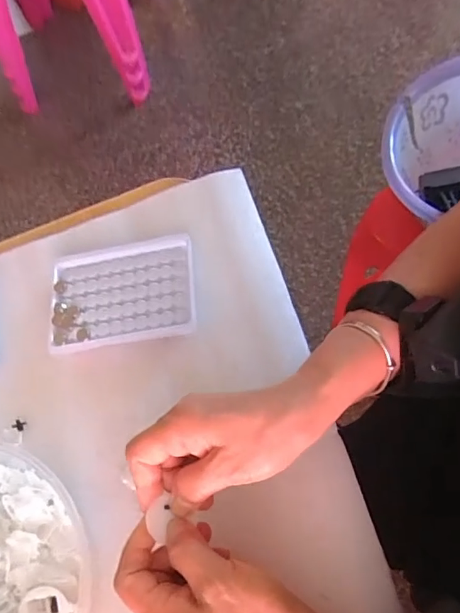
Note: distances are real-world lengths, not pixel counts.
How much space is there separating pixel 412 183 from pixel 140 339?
1.798ft

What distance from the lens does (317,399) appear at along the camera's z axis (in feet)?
0.911

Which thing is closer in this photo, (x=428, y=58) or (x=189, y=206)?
(x=189, y=206)

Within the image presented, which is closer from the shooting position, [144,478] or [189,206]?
[144,478]

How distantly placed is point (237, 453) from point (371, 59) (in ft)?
5.421

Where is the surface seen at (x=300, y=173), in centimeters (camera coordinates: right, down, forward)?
(20.8, -35.7, 146.9)

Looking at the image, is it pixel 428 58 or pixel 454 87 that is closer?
pixel 454 87

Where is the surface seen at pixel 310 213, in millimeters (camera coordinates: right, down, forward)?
(228, -237, 1384)

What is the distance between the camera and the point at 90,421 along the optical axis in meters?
0.391

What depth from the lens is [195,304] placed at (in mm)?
411

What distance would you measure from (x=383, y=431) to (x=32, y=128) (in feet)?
5.565

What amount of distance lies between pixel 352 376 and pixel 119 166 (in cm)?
120.6

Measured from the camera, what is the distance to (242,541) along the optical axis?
1.000ft

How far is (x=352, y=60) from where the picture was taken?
65.44 inches

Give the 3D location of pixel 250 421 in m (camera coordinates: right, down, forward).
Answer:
(0.012, 0.067, 0.267)

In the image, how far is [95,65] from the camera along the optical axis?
1.739 meters

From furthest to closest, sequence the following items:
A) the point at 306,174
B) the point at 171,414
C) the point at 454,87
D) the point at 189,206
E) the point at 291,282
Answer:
the point at 306,174
the point at 291,282
the point at 454,87
the point at 189,206
the point at 171,414

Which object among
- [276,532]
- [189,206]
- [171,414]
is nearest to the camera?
[171,414]

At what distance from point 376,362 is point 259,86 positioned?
4.988 feet

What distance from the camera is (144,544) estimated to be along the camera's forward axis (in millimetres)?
272

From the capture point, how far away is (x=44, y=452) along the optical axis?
389 mm

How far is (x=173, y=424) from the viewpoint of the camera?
0.271m

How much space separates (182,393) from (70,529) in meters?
0.131
